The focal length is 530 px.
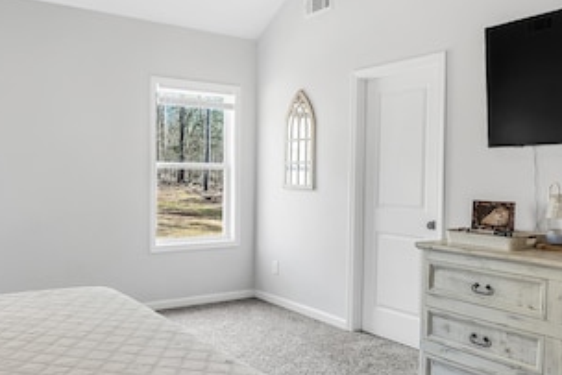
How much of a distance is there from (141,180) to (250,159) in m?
1.13

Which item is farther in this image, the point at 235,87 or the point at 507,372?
the point at 235,87

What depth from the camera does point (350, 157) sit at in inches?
164

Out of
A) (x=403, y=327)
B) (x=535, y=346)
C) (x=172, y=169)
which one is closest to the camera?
(x=535, y=346)

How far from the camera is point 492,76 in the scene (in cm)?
316

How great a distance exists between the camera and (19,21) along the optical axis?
3.77 meters

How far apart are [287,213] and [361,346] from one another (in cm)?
136

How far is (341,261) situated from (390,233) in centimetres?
48

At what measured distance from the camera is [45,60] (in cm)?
391

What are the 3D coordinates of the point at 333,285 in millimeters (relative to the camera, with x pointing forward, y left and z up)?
(4373, -387, -769)

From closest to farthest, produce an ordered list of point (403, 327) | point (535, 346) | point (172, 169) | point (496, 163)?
point (535, 346)
point (496, 163)
point (403, 327)
point (172, 169)

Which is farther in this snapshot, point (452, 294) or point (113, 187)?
point (113, 187)

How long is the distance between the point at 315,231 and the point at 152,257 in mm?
1427

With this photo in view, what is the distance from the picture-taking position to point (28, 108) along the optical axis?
3.84m

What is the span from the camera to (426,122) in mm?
3775

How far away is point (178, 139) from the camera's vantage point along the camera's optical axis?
478 centimetres

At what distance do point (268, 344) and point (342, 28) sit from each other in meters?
2.46

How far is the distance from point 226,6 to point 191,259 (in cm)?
231

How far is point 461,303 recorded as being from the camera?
2.98 metres

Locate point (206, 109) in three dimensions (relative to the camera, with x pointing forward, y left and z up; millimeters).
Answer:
(4922, 735, 747)

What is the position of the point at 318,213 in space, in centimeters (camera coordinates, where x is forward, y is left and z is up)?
(449, -28, -20)

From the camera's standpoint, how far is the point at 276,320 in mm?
4462

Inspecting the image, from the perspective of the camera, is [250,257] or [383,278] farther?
[250,257]
